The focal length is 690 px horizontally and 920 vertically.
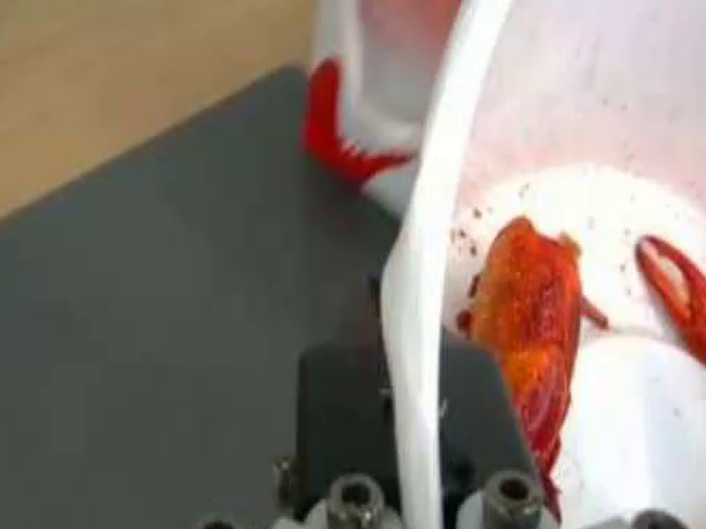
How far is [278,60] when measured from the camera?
2.137 ft

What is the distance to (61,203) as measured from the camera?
500 millimetres

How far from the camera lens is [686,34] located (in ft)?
0.669

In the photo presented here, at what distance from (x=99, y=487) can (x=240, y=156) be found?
0.249 m

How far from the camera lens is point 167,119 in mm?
575

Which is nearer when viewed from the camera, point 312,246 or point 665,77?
point 665,77

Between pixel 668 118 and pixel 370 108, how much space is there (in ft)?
0.677

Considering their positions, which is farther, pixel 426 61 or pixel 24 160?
pixel 24 160

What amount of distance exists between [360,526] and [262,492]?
0.304 m

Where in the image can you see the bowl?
(418, 387)

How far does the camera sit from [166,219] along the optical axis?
0.507m

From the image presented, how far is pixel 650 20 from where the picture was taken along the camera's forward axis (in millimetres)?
199

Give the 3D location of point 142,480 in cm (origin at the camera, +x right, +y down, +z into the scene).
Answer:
(-12.0, 9.2, 38.2)

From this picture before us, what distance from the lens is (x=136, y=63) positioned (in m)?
0.619

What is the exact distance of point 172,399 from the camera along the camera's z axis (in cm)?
41.7

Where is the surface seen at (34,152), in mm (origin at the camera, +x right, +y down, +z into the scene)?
(-247, -65, 528)

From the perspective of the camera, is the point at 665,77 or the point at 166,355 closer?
the point at 665,77

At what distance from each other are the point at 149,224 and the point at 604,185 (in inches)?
14.12
